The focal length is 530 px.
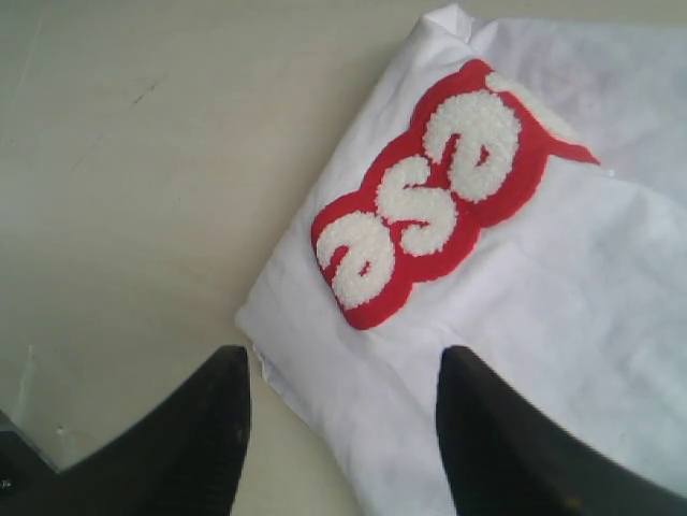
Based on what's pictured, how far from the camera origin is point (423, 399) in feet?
0.725

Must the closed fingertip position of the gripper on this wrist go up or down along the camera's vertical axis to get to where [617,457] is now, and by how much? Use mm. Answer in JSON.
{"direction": "down", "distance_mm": 43}

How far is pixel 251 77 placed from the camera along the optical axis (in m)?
0.418

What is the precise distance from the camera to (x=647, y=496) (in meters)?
0.065

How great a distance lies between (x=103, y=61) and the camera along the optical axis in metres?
0.596

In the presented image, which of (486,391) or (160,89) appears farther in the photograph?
(160,89)

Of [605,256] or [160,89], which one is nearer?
[605,256]

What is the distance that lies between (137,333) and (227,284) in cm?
11.1

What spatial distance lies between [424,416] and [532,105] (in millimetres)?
134

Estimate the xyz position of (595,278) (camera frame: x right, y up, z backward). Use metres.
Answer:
(0.093, -0.015, -0.195)

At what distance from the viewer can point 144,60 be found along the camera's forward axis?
53.7cm

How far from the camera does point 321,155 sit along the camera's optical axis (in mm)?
349

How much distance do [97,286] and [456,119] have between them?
396 mm

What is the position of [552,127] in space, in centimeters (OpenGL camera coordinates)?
(8.3, 4.3, -20.9)

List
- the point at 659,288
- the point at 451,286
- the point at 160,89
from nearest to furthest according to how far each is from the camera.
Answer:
the point at 659,288 < the point at 451,286 < the point at 160,89

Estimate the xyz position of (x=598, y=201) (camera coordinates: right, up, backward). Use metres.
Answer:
(0.094, 0.013, -0.195)

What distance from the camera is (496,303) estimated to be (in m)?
0.212

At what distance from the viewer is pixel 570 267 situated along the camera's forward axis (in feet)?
0.654

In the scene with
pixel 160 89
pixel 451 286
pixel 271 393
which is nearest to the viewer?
pixel 451 286

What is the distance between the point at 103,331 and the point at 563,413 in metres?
0.398

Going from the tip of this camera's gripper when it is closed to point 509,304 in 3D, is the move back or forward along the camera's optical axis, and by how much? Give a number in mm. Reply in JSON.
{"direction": "forward", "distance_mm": 90}

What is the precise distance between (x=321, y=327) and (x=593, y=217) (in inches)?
5.17

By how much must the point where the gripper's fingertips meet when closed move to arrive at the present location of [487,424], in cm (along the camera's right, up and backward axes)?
(2.2, 0.3, 3.4)

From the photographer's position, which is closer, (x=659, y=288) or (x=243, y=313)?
(x=659, y=288)

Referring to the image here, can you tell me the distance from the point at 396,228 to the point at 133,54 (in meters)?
0.440

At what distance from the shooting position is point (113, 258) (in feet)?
1.593

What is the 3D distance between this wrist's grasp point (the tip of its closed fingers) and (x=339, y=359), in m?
0.131
